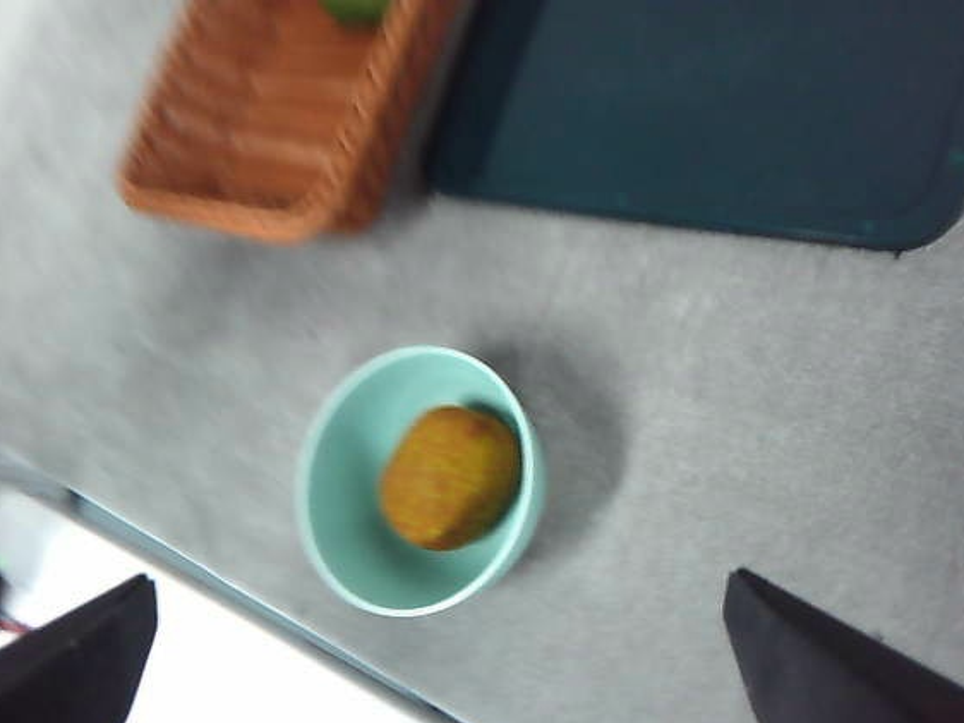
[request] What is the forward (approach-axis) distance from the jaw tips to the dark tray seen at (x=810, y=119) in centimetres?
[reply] Estimated 25.9 centimeters.
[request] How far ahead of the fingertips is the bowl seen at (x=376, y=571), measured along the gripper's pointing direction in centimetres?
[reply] Roughly 20.7 centimeters ahead of the tips.
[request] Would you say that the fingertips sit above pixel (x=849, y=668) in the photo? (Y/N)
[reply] Y.
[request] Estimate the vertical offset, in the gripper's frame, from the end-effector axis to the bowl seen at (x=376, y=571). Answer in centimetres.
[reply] The gripper's vertical error to the bowl seen at (x=376, y=571), expressed in its own frame, is 13.0 centimeters down.
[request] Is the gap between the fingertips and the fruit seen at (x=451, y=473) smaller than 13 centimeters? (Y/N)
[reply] N
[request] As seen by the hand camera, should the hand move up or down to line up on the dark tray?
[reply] Up, toward the dark tray.
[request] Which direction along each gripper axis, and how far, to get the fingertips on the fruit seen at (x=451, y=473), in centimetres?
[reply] It's 0.4 centimeters right, 7.9 centimeters down and 20.6 centimeters forward in the gripper's frame.
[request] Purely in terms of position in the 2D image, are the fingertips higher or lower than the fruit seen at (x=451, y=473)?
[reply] In the 2D image, the fingertips appear lower than the fruit seen at (x=451, y=473).
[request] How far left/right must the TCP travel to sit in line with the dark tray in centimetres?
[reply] About 16.1 centimeters right, I think.
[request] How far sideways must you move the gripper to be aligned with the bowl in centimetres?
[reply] It comes to 3.1 centimeters left.
